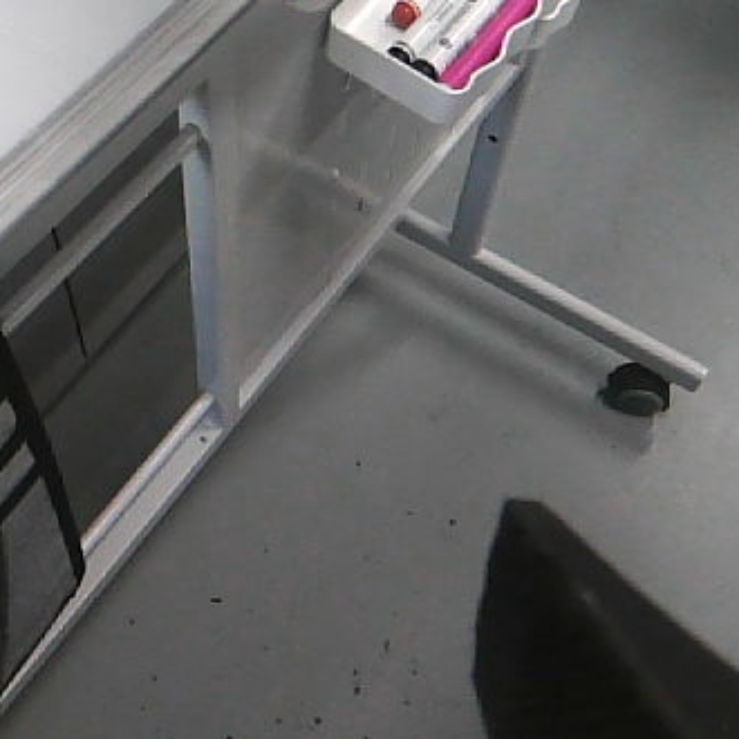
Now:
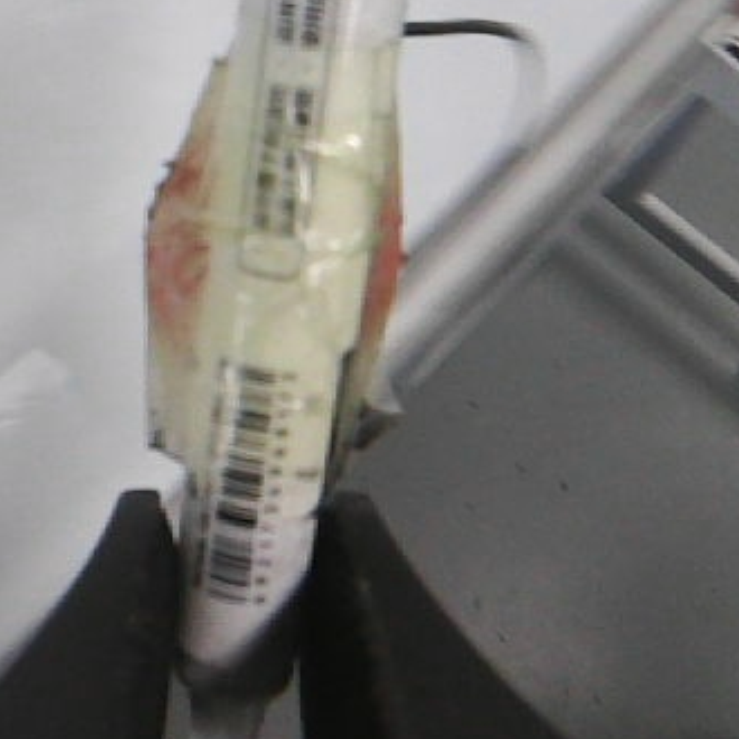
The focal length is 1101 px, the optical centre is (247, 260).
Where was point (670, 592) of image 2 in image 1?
hidden
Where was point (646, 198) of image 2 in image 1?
[482, 254]
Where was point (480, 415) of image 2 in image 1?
[366, 469]
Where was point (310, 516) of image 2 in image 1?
moved
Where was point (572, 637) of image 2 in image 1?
hidden
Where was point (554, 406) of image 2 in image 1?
[433, 451]
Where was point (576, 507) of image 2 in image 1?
[466, 540]
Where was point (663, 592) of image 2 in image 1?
hidden
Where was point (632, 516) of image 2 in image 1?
hidden
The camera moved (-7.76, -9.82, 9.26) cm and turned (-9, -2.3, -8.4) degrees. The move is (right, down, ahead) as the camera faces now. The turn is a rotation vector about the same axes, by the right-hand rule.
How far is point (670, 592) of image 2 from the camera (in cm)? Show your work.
Match in image 1: hidden, so can't triangulate
Depth ≈ 104.6 cm
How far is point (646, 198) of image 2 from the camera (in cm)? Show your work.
Match in image 1: (482, 254)
Lens distortion: small
Without the rotation = (482, 254) rotated by (9, 2.3, 8.4) degrees = (543, 118)
Shift in x = 543 - 646 = -103 px
Pixels from centre = 543 - 247 = 296 px
Depth = (focal length · move right - pixels from centre · move ahead) / shift = (1101 · (-7.76) - 296 · 9.26) / (-103) = (-8543.76 - 2740.96) / (-103) = -11284.72 / (-103) = 109.6 cm
